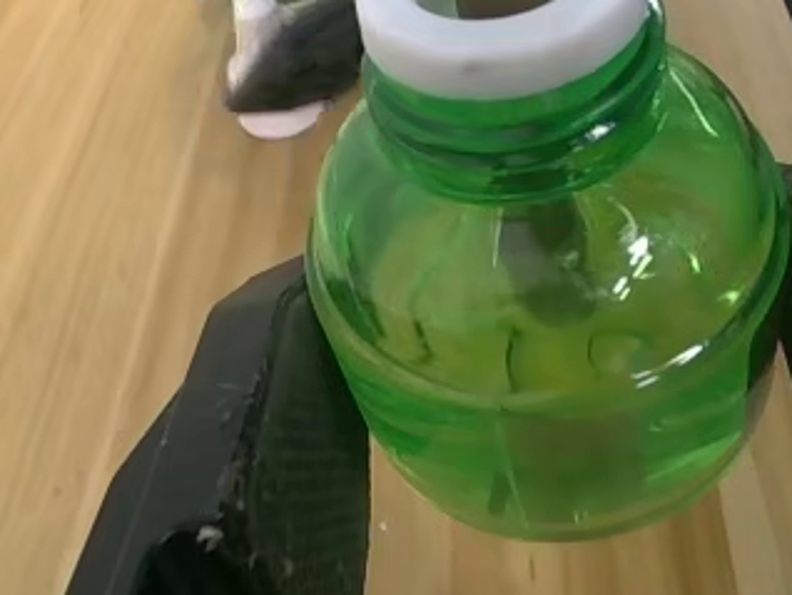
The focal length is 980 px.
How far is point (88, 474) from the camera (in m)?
0.234
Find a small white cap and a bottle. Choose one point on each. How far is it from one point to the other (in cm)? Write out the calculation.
Small white cap: at (452, 56), depth ≈ 6.7 cm
Bottle: at (544, 267), depth ≈ 7.6 cm
Offset across the image ≈ 1.7 cm
Depth offset = 7.6 - 6.7 = 0.9 cm
Straight-line distance = sqrt(offset across the image^2 + depth offset^2) = sqrt(1.7^2 + 0.9^2) = 1.9 cm
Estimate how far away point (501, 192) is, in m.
0.074
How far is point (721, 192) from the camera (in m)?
0.080
